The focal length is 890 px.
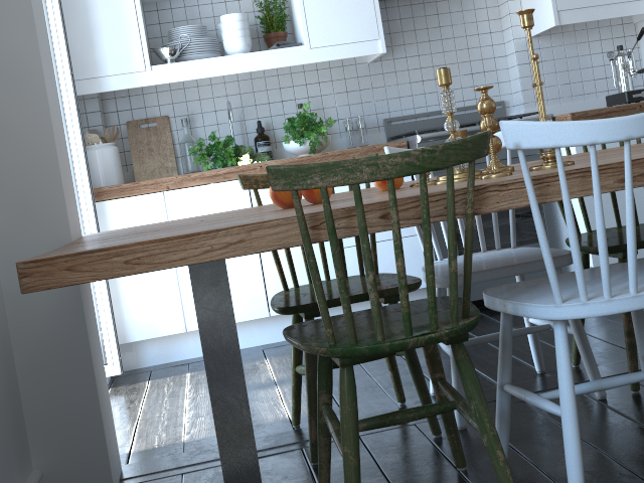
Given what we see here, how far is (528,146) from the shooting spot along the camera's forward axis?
5.85 feet

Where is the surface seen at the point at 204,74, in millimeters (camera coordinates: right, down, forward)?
(-572, -814, 4309)

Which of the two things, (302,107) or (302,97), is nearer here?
(302,107)

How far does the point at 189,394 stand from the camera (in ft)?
11.7

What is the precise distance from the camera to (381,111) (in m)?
4.82

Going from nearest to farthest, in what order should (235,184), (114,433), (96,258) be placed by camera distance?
(96,258)
(114,433)
(235,184)

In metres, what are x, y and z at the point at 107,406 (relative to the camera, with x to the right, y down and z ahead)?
(-0.62, 0.47, 2.62)

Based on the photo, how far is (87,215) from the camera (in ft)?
12.8

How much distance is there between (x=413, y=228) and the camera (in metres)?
4.36

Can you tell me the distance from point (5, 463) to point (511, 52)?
355 cm

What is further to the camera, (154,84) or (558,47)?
(558,47)

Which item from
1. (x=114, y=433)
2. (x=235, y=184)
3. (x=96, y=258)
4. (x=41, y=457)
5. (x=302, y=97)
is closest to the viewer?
(x=96, y=258)

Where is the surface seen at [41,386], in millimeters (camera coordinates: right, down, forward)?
(-760, 393, 2460)

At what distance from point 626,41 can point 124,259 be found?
154 inches

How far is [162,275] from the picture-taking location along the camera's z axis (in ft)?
13.8

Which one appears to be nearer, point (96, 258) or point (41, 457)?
point (96, 258)

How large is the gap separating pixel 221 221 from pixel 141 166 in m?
2.54

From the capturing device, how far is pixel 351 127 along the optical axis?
4.73 meters

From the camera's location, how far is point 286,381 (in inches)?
138

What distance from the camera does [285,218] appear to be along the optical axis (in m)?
1.79

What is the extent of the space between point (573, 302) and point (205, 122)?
124 inches

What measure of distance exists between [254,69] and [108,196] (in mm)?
935

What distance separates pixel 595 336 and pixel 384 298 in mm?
1265
